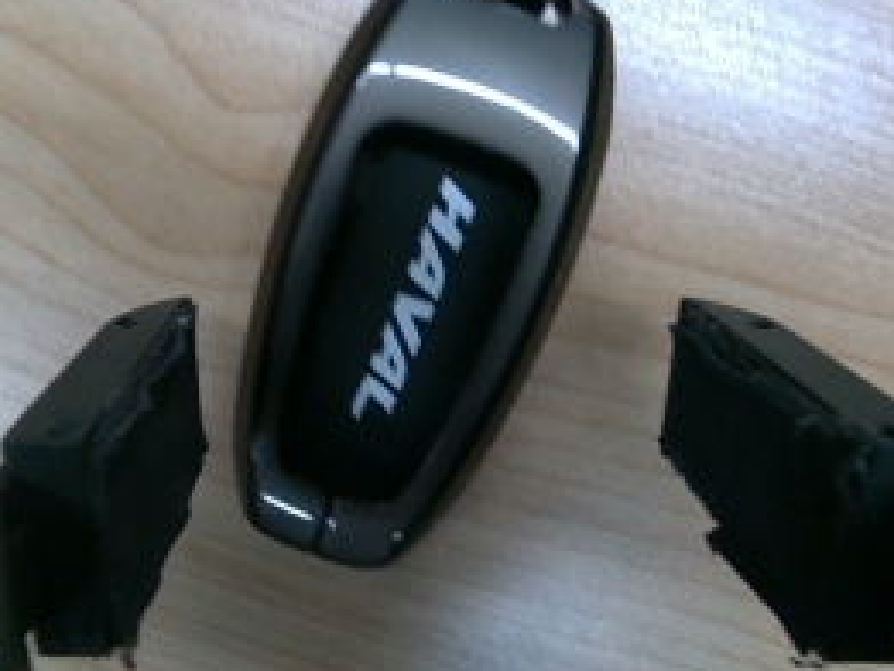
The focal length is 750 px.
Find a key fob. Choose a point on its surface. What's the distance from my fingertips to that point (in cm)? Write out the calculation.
Where the fingertips would meet: at (427, 347), depth: about 11.2 cm
Key fob: at (447, 169), depth: about 10.7 cm
Forward = object depth - fingertip depth = 10.7 - 11.2 = -0.5 cm
Right of the fingertips: about 0.2 cm
Down from the fingertips: about -2.6 cm
Straight-line distance = sqrt(forward^2 + right^2 + down^2) = sqrt((-0.5)^2 + 0.2^2 + (-2.6)^2) = 2.7 cm
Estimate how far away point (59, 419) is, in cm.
6.8
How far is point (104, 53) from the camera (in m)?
0.118
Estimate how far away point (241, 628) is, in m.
0.135
